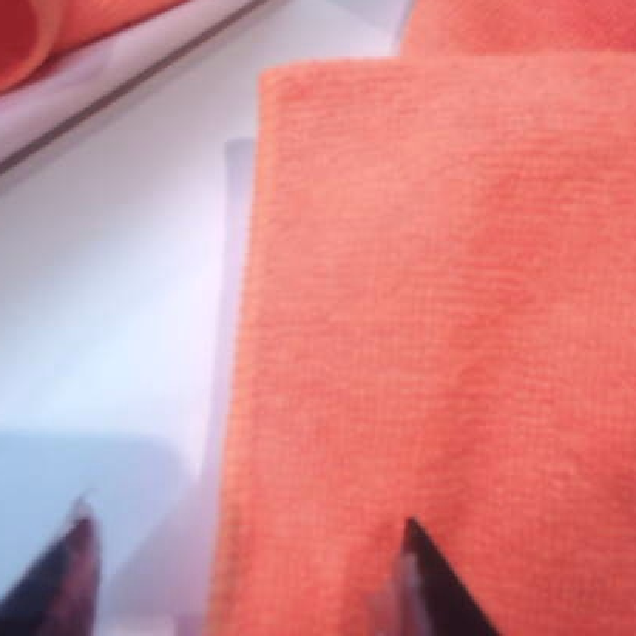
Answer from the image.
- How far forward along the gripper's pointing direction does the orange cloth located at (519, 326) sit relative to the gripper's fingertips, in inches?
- 1.5 in
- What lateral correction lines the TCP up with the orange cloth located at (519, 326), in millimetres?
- 45 mm right
